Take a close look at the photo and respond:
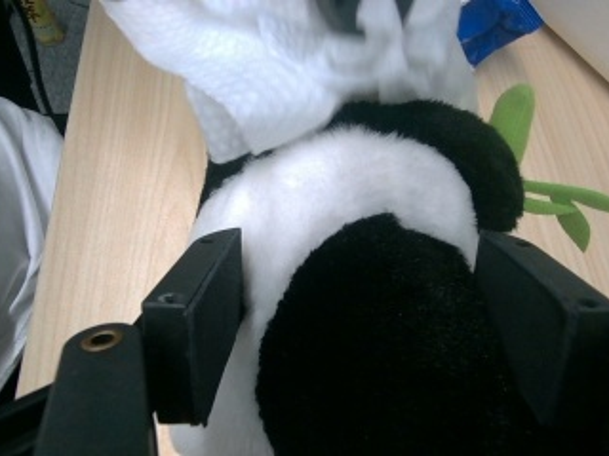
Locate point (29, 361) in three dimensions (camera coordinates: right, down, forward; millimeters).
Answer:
(-132, 64, 201)

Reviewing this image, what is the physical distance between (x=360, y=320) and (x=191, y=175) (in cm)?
18.1

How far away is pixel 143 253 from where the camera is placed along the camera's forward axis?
22.7cm

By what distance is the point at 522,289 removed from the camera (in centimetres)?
7.6

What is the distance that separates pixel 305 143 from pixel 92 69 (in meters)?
0.226

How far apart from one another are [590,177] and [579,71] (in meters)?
0.099

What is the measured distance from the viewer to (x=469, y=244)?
9.1 centimetres

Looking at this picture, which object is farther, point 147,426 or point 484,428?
point 484,428

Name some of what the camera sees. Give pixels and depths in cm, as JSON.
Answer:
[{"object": "leaves", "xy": [560, 194], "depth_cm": 26.3}]

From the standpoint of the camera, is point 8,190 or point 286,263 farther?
point 8,190

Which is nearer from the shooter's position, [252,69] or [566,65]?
[252,69]

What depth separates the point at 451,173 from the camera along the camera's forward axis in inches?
4.36

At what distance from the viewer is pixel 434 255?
9.9cm

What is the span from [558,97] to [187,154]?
0.878 feet

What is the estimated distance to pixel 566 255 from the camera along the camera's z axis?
9.65 inches

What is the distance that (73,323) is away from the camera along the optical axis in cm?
20.9

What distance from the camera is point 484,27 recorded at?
264 millimetres

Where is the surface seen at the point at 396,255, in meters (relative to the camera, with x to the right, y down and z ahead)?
(0.022, 0.007, 0.098)
